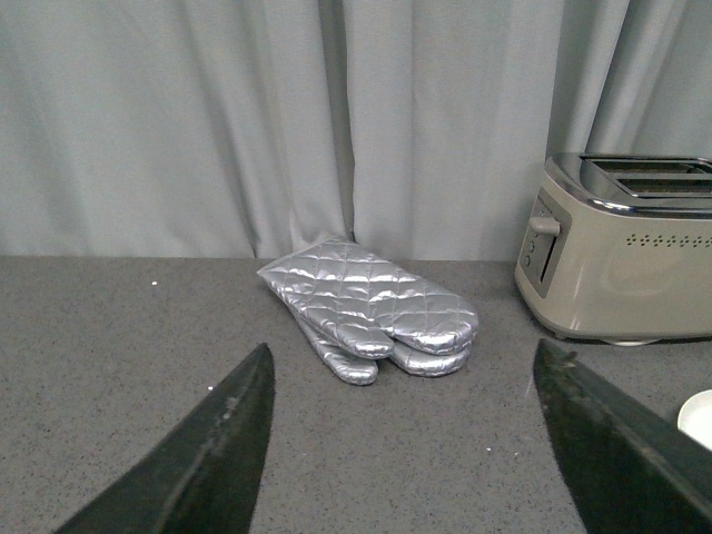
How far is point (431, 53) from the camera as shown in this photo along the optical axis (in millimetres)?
536

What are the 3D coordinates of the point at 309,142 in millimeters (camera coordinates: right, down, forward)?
(-59, -169, 575)

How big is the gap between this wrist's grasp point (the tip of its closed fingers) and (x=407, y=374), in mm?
400

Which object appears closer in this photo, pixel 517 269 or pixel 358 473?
pixel 358 473

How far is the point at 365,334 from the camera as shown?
46.7 centimetres

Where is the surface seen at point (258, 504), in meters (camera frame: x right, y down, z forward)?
(-0.078, 0.186, 0.356)

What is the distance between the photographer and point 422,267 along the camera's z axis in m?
0.68

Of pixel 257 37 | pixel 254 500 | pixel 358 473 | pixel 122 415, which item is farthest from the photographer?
pixel 257 37

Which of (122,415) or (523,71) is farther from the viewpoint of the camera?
(523,71)

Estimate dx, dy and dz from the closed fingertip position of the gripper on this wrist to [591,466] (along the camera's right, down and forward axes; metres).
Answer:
(0.032, 0.016, -0.024)

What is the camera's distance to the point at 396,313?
0.52 metres

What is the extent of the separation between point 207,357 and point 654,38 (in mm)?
645

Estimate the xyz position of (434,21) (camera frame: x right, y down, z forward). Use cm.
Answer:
(9.2, -29.5, 51.6)

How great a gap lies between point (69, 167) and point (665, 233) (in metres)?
0.73

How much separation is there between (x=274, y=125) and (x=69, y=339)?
36.2 centimetres

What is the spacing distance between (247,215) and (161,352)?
0.796 ft

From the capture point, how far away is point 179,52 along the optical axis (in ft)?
1.71

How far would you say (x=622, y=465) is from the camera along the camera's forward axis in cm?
7.1

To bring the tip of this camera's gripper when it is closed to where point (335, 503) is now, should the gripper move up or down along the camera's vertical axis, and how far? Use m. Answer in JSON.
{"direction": "down", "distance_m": 0.168}

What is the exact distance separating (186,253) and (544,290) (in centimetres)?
51.6

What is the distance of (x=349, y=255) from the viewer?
0.62m

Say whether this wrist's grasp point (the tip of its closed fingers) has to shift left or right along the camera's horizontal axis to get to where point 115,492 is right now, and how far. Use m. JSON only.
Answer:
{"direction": "left", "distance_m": 0.043}

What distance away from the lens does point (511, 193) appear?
62.8cm

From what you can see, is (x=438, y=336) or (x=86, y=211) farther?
(x=86, y=211)

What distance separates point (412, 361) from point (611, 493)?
41.0cm

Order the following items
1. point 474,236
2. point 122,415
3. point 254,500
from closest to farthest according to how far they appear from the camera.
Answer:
point 254,500 < point 122,415 < point 474,236

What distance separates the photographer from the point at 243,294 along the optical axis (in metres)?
0.61
